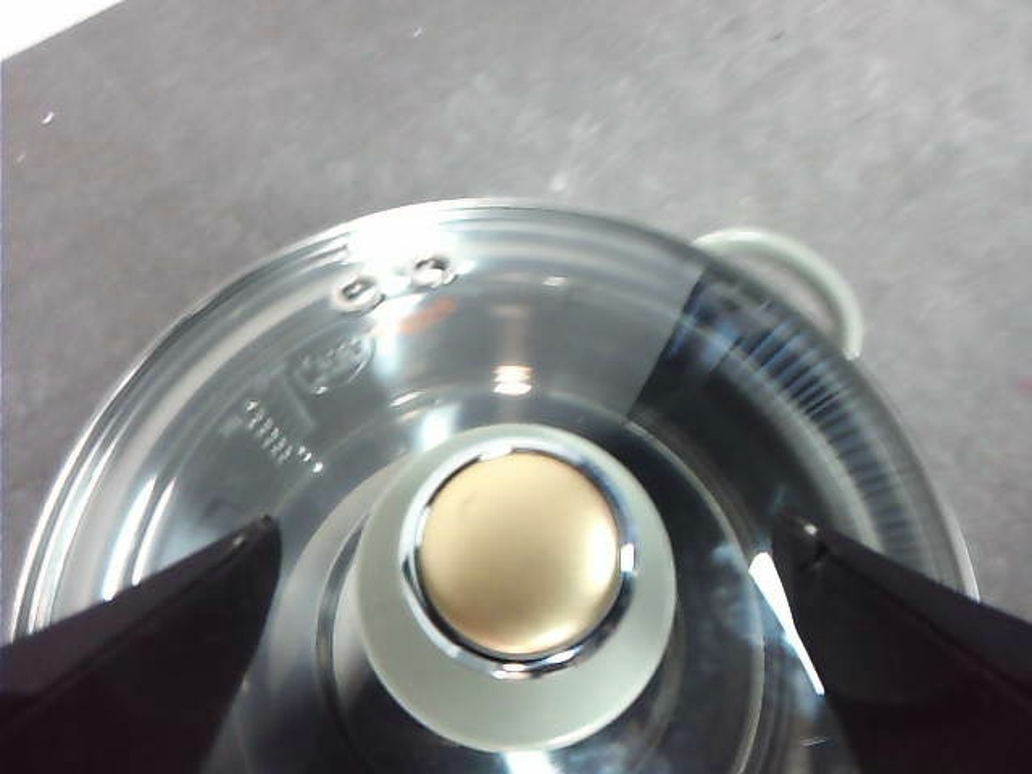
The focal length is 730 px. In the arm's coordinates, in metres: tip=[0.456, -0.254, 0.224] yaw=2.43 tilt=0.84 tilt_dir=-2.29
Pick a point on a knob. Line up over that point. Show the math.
Knob: at (516, 557)
Spot straight below the gripper: (527, 546)
Error right in the image ≈ -0.002 m
Error up in the image ≈ -0.002 m
Image right, in the arm's axes = (cos(yaw), sin(yaw)) = (cos(2.43), sin(2.43)) = (-0.757, 0.653)
Image up, in the arm's axes = (-sin(yaw), cos(yaw)) = (-0.653, -0.757)
Move = error right × image right + error up × image up = -0.002 × (-0.757, 0.653) + (-0.002) × (-0.653, -0.757) = (0.003, 0.000) m
Target = tip + move = (0.456, -0.254) + (0.003, 0.000) = (0.459, -0.254) m
Length of the move = √(0.003² + 0.000²) = 0.003 m
Lined up before the move (within 0.02 m)? 0.003 < 0.02, so yes
